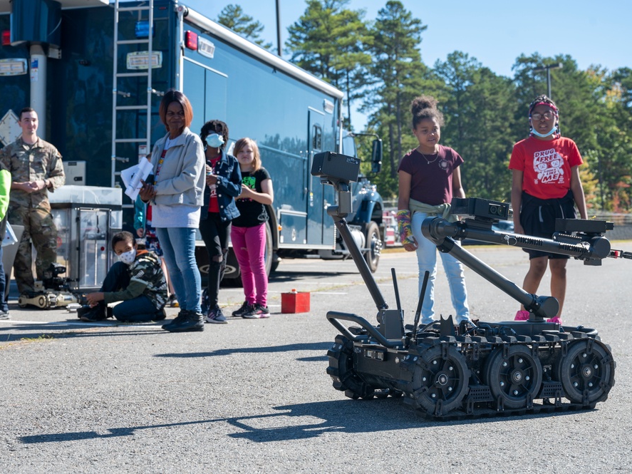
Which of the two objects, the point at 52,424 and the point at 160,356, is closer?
the point at 52,424

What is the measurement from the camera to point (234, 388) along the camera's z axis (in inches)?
181

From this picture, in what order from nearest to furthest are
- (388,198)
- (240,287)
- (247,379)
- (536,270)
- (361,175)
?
(247,379) < (536,270) < (240,287) < (361,175) < (388,198)

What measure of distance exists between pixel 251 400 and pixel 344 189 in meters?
1.19

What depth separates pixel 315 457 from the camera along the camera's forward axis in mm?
3250

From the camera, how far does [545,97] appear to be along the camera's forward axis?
20.3ft

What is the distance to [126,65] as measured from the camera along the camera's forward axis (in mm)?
9605

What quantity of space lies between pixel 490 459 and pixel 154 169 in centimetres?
458

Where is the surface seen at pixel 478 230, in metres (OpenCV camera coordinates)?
(0.76, -0.03, 3.91)

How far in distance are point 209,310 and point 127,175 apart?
4.81 ft

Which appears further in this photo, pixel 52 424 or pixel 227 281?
pixel 227 281

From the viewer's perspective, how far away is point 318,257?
15431 millimetres

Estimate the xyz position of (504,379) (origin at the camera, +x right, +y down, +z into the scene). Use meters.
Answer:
(0.88, 0.67, 3.92)

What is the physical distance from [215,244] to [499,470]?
16.3ft

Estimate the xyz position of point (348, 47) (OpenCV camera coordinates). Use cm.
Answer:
(229, -1326, 5846)

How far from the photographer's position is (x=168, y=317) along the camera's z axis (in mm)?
8190

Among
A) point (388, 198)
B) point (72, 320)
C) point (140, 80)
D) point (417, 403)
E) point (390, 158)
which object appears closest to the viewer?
point (417, 403)

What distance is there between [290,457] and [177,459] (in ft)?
1.42

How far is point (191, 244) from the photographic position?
7026 mm

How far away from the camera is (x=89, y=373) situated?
4.96 metres

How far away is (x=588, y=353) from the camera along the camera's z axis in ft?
13.6

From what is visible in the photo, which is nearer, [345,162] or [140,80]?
[345,162]

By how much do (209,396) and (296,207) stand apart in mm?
8318
